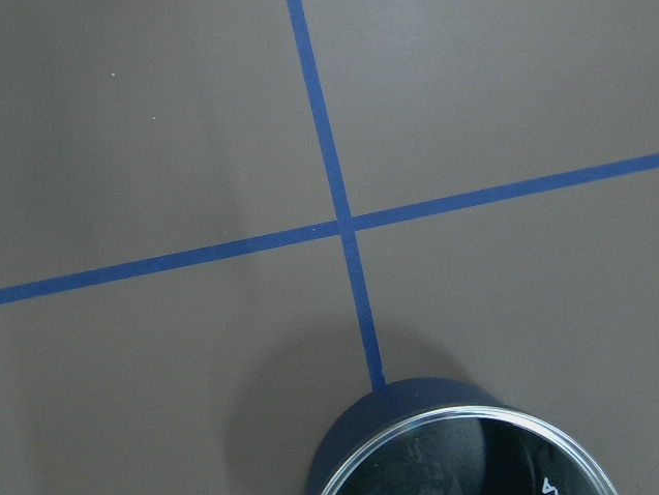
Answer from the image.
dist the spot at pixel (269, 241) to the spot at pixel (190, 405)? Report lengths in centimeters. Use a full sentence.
Measured in 3D, the distance from the spot at pixel (269, 241) to the spot at pixel (190, 405) is 12.2 centimetres.
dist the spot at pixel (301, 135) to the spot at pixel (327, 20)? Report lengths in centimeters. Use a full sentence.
Measured in 3D, the distance from the spot at pixel (301, 135) to the spot at pixel (327, 20) is 8.3 centimetres.
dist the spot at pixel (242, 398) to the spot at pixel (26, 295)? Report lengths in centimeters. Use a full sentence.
Measured in 3D, the distance from the spot at pixel (242, 398) to the spot at pixel (26, 295) is 15.9 centimetres.
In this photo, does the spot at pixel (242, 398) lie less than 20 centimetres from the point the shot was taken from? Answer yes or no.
No.
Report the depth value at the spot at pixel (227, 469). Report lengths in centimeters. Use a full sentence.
Measured from the camera, the spot at pixel (227, 469) is 32.3 centimetres away.
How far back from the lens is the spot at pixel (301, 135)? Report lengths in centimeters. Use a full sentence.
The camera sees the spot at pixel (301, 135) at a depth of 33.4 centimetres.
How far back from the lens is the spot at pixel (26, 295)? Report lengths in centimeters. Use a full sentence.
The depth of the spot at pixel (26, 295) is 31.9 centimetres.
